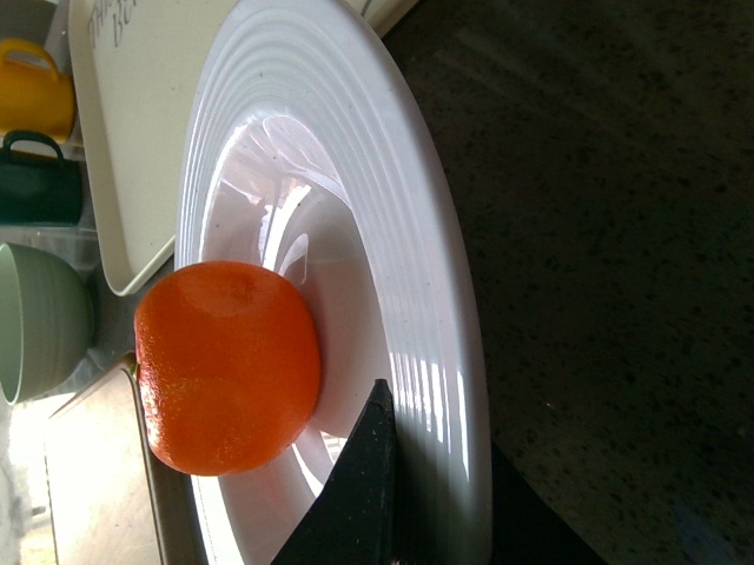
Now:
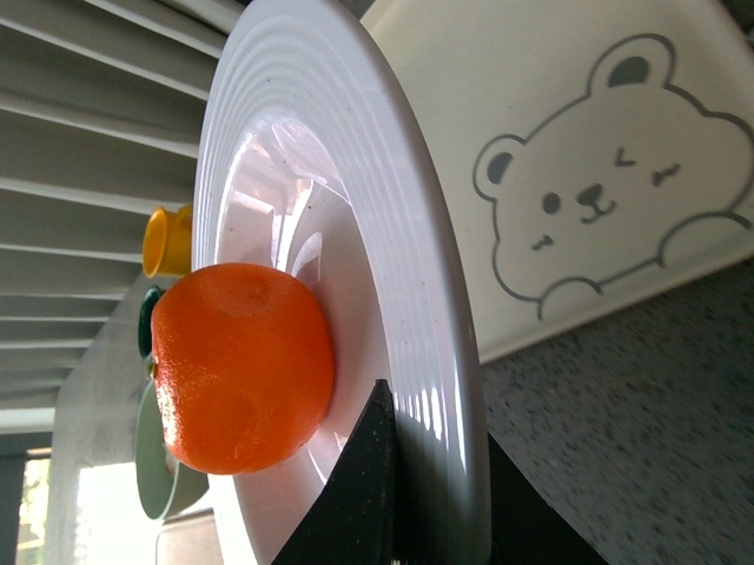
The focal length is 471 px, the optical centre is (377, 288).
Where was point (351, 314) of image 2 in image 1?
moved
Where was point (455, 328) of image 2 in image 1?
moved
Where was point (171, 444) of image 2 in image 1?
moved
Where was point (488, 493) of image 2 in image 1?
on the gripper
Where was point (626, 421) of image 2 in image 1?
hidden
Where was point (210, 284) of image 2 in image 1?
moved
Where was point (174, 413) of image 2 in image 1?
moved
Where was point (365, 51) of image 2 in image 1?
moved
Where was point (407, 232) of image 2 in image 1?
moved
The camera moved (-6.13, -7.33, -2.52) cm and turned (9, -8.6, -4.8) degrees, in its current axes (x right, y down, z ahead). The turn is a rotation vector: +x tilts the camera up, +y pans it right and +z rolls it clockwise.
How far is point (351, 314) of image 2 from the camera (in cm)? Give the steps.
Match in image 1: it moved, so can't triangulate
Estimated depth ≈ 15.3 cm
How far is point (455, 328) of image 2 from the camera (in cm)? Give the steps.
Match in image 1: it moved, so can't triangulate
Estimated depth ≈ 6.1 cm
